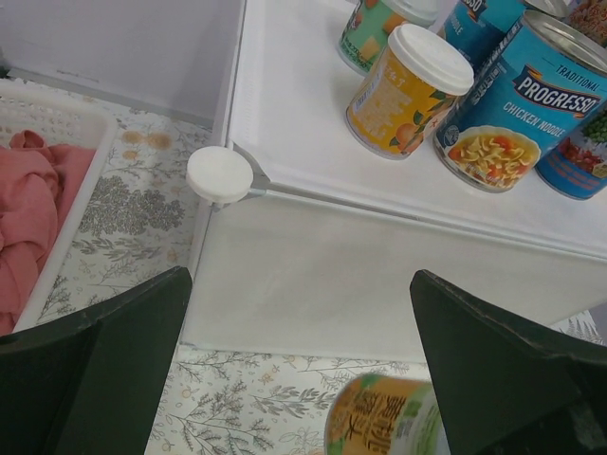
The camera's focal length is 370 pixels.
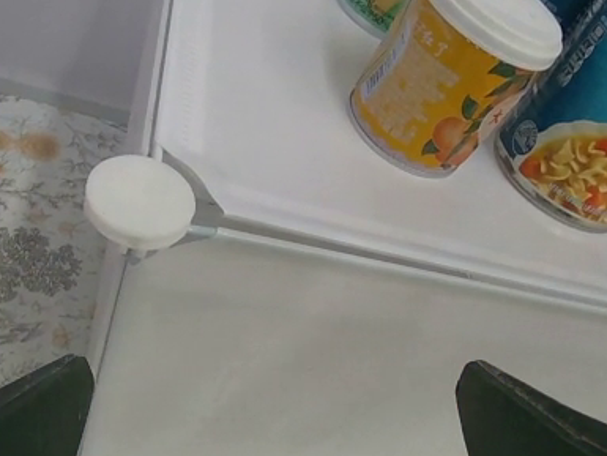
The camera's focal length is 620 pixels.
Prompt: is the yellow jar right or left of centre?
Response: right

